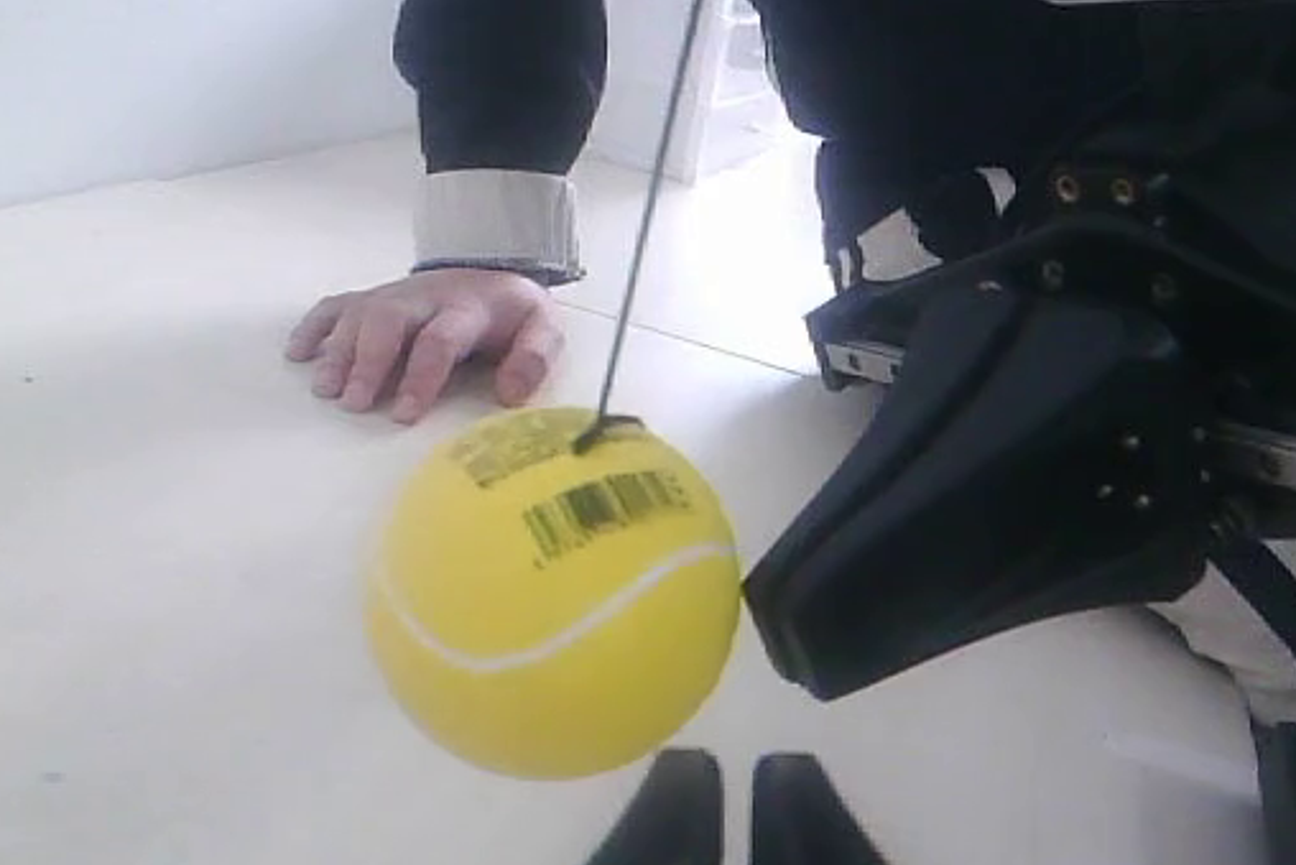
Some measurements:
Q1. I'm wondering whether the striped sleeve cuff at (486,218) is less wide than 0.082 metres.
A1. Yes

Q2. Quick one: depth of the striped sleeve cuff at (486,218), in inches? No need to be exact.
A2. Around 26 inches.

